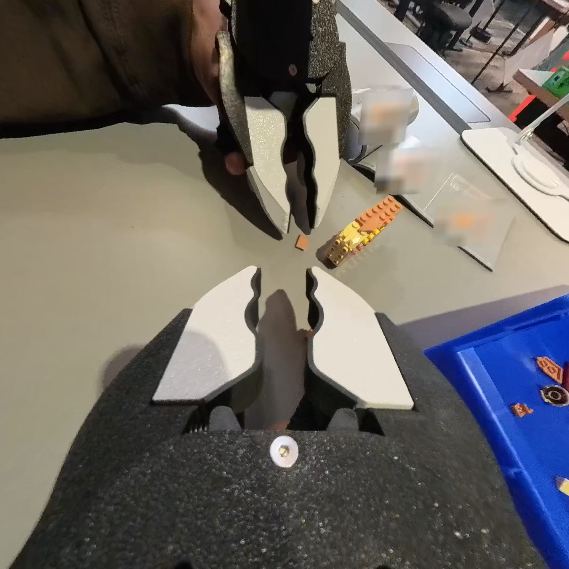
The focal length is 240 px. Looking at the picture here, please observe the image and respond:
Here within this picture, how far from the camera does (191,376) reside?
6.9cm

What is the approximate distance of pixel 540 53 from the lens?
2.604m

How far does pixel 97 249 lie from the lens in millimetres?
166

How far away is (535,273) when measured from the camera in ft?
0.884

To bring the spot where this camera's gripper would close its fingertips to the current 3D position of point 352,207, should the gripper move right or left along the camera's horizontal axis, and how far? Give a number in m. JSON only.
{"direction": "right", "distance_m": 0.071}

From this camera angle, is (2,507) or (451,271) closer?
(2,507)

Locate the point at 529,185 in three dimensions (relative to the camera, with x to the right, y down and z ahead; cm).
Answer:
(36.1, -14.5, 35.1)

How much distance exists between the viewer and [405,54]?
0.484m

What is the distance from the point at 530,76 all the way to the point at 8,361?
1950 millimetres

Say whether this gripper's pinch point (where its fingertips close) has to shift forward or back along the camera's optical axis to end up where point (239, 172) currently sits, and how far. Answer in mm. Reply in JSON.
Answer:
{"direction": "forward", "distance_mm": 42}

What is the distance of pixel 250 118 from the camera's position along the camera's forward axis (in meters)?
0.157

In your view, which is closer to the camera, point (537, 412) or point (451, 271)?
point (537, 412)

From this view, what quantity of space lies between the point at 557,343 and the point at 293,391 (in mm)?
263

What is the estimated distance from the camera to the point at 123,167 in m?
0.201

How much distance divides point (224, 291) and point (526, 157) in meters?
0.542

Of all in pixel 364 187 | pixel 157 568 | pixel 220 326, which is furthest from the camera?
pixel 364 187

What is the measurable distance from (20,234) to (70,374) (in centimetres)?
10.4

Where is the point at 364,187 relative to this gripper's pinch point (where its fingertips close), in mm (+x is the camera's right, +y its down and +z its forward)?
(90, -100, 121)

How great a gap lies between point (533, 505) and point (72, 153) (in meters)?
0.368

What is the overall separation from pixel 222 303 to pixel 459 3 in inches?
199.18

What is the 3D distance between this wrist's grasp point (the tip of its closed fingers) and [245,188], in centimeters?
11.9

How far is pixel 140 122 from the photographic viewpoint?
22.9 centimetres

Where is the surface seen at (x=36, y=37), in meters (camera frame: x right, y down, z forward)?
(-0.166, -0.166, 0.160)

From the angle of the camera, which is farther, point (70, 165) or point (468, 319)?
point (468, 319)

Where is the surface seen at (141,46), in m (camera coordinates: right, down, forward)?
(-0.109, -0.182, 0.182)

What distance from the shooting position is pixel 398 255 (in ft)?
0.761

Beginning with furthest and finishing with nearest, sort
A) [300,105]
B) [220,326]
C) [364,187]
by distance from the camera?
1. [364,187]
2. [300,105]
3. [220,326]
